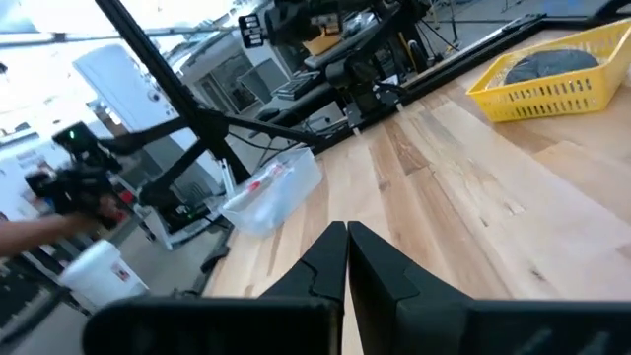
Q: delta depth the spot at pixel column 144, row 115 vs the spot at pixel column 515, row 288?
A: Around 338.0 centimeters, I think.
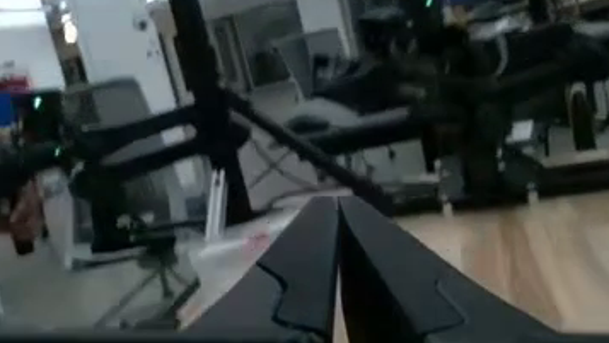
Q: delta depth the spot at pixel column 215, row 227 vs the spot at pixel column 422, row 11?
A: Around 11.1 centimeters, I think.
